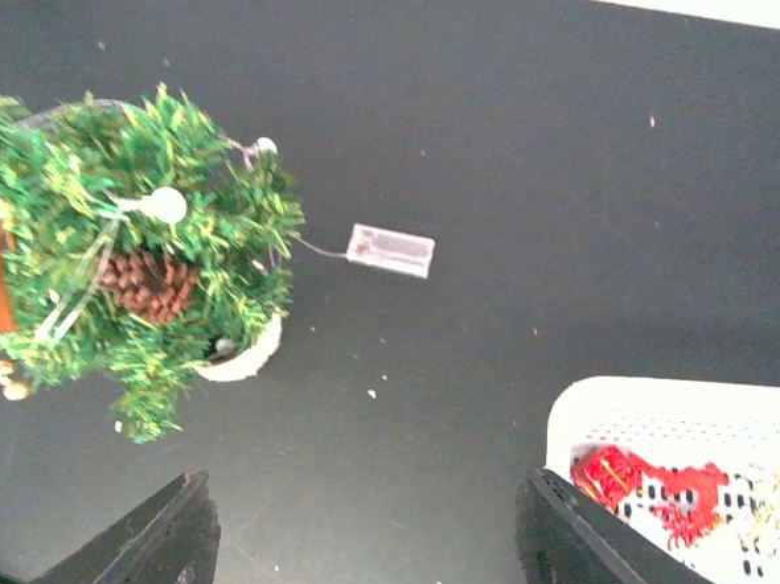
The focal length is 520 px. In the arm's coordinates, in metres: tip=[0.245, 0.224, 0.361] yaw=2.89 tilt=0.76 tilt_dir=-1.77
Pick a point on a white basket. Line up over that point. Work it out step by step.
White basket: pixel (678, 423)
Spot straight below the gripper: (386, 487)
Gap right in the picture: about 0.212 m
Gap up in the picture: about 0.044 m
Picture right, in the arm's axes = (cos(yaw), sin(yaw)) = (cos(2.89), sin(2.89)) = (-0.969, 0.249)
Picture up, in the arm's axes = (-sin(yaw), cos(yaw)) = (-0.249, -0.969)
Move = gap right * picture right + gap up * picture up = 0.212 * (-0.969, 0.249) + 0.044 * (-0.249, -0.969) = (-0.216, 0.010) m
New position = tip + move = (0.245, 0.224) + (-0.216, 0.010) = (0.029, 0.234) m
Distance to move = sqrt((-0.216)^2 + 0.010^2) = 0.216 m
Lined up before the move (within 0.02 m)? 0.216 >= 0.02, so no
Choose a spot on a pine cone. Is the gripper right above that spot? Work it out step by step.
Pine cone: pixel (152, 284)
Spot straight below the gripper: (386, 487)
Gap right in the picture: about -0.111 m
Gap up in the picture: about 0.097 m
Picture right, in the arm's axes = (cos(yaw), sin(yaw)) = (cos(2.89), sin(2.89)) = (-0.969, 0.249)
Picture up, in the arm's axes = (-sin(yaw), cos(yaw)) = (-0.249, -0.969)
Move = gap right * picture right + gap up * picture up = -0.111 * (-0.969, 0.249) + 0.097 * (-0.249, -0.969) = (0.083, -0.122) m
New position = tip + move = (0.245, 0.224) + (0.083, -0.122) = (0.328, 0.102) m
Distance to move = sqrt(0.083^2 + (-0.122)^2) = 0.148 m
Lined up (within 0.02 m)? 0.148 >= 0.02, so no
